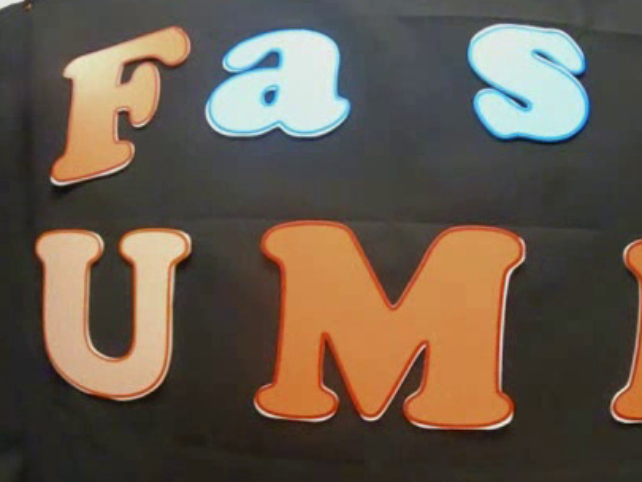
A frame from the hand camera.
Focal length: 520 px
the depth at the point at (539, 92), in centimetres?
70.6
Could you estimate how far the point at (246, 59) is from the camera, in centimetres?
81.9
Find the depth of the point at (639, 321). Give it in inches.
24.1
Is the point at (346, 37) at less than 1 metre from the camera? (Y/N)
Y
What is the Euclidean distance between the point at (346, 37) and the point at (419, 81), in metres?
0.154
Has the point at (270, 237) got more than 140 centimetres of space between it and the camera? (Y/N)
N
